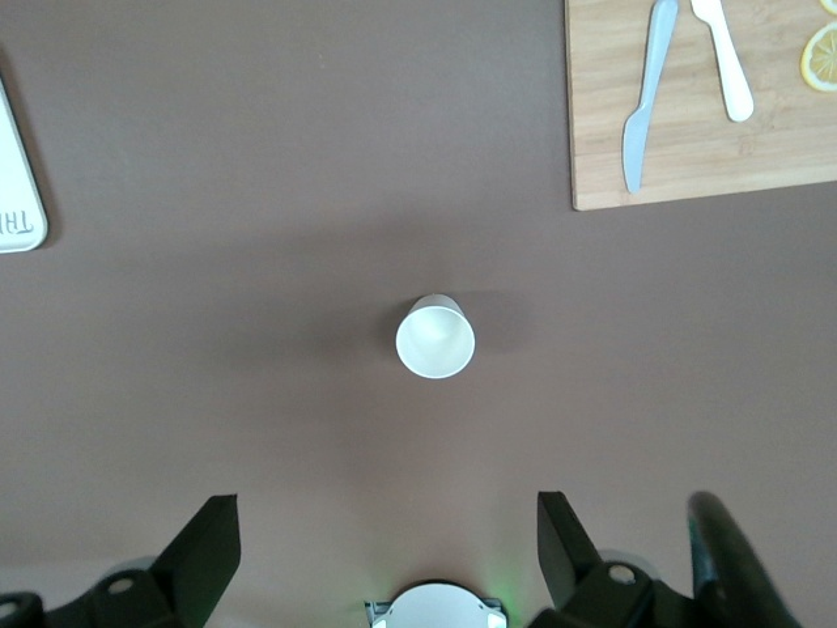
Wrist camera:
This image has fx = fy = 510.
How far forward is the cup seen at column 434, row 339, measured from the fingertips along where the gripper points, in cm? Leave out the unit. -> 39.6
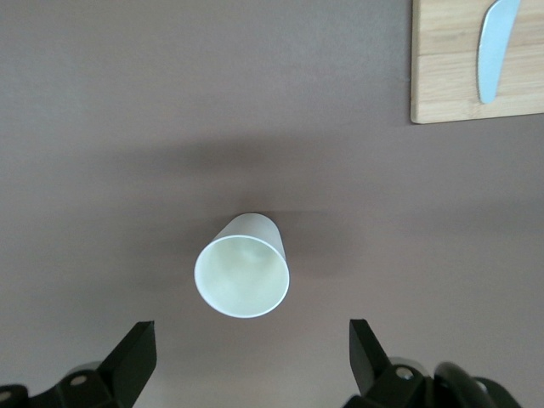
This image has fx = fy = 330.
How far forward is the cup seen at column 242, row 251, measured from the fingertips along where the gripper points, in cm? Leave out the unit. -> 17.0
